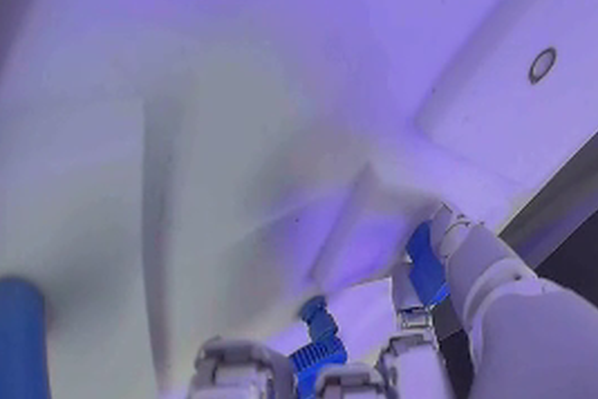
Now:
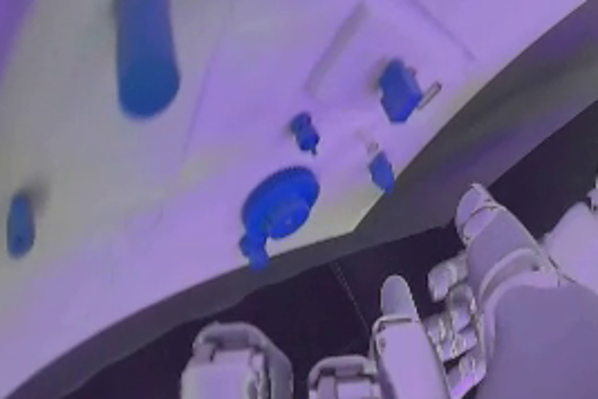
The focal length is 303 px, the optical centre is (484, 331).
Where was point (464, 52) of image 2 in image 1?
[508, 182]
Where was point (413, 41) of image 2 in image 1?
[444, 191]
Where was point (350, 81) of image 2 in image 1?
[368, 258]
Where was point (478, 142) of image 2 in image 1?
[522, 247]
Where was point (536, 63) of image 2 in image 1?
[585, 163]
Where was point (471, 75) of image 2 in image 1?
[516, 198]
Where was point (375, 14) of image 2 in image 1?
[388, 177]
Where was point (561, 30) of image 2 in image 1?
out of view
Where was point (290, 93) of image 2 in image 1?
[290, 287]
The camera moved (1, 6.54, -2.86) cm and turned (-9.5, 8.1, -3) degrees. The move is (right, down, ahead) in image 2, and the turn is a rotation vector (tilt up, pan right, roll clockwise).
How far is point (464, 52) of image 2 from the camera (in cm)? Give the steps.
Match in image 1: (508, 182)
Lens distortion: too large to triangulate
Estimated depth ≈ 18.4 cm
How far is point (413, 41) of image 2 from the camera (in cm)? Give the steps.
Match in image 1: (444, 191)
Lens distortion: too large to triangulate
Estimated depth ≈ 14.5 cm
